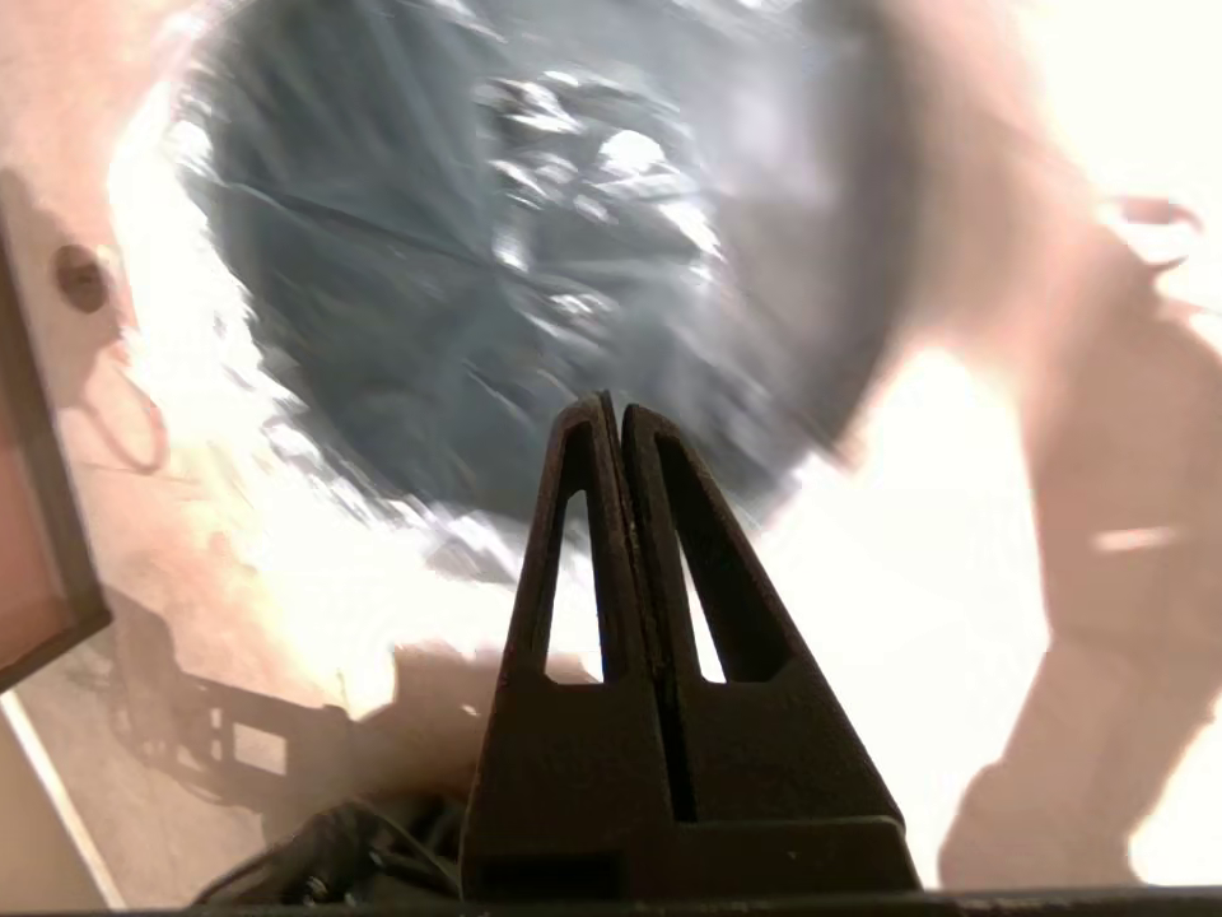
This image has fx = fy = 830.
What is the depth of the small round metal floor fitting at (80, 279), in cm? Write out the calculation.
True size ~ 6.0 cm
Opposite edges: (62, 247), (98, 309)
Apparent size = sqrt((98 - 62)**2 + (309 - 247)**2) = 72 px
Distance = focal length * true size / apparent size = 830 * 6.0 / 72 = 69.2 cm
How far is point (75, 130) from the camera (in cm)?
66.5
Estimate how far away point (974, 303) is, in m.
0.466
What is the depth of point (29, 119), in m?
0.678
